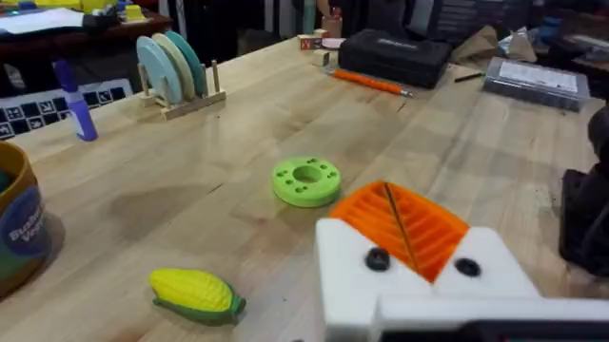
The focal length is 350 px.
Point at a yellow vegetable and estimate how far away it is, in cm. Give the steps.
Pixel: (195, 291)
Opposite edges: (149, 273), (239, 314)
Span in the image = sqrt((239 - 149)^2 + (314 - 273)^2) = 99 px
Real span: about 9.1 cm
Depth = focal length * real span / span in the image = 350 * 9.1 / 99 = 32.2 cm
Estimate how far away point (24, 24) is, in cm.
120.2
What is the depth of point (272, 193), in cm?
44.6
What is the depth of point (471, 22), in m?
1.462
